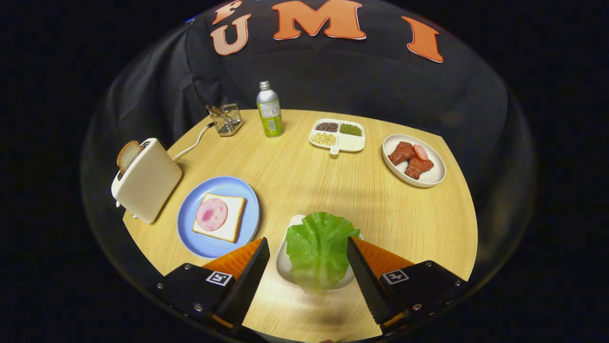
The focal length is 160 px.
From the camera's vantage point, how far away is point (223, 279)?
0.061 meters

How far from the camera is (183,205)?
0.269m

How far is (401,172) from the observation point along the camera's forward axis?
31.1 centimetres

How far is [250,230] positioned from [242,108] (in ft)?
2.946

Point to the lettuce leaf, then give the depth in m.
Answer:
(318, 248), 0.162 m

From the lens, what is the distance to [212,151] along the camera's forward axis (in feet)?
1.482

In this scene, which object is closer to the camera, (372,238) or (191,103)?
(372,238)

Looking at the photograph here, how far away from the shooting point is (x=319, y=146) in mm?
432

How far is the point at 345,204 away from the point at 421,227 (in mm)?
183

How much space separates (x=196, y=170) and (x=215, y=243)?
0.285 metres

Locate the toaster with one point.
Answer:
[146,181]

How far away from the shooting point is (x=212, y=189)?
32.1 centimetres

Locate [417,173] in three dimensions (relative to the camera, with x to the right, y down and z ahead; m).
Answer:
(0.270, -0.013, 0.323)

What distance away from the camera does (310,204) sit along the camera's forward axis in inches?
12.27

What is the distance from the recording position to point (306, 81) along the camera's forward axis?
0.544 m

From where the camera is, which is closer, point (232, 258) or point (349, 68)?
point (232, 258)

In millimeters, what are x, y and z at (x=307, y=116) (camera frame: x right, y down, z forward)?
(-5, -276, 569)

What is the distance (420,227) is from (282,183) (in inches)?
13.01

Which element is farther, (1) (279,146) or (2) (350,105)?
(2) (350,105)
